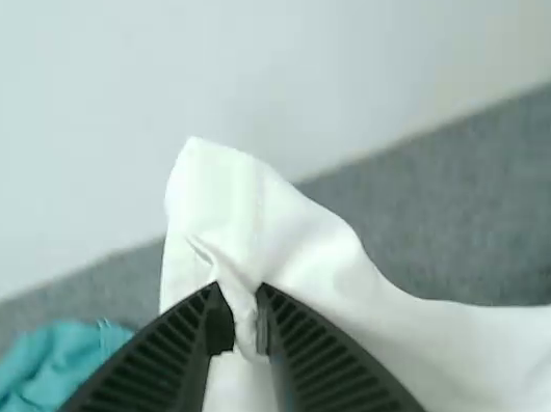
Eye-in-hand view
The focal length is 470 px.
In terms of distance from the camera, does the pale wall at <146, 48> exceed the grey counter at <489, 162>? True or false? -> False.
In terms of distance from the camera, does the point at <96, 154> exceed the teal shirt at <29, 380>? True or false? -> True.
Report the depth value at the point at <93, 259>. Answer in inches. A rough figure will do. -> 22 inches.
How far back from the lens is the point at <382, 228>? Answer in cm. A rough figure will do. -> 52 centimeters.
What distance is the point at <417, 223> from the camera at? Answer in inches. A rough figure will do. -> 20 inches.
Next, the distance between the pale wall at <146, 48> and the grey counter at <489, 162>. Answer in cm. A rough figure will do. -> 40 centimeters.
